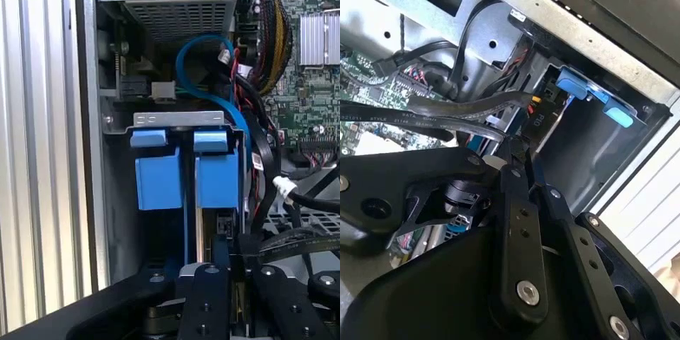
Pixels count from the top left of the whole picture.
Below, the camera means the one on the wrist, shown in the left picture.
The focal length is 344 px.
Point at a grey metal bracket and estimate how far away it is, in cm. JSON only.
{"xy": [180, 117], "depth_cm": 16.6}
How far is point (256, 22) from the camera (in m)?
0.288
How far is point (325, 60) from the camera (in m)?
0.291
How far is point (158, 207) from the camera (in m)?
0.170
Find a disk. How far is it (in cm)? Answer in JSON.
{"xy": [203, 222], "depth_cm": 17.7}
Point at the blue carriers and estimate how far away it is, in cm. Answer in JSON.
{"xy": [217, 180], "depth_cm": 16.9}
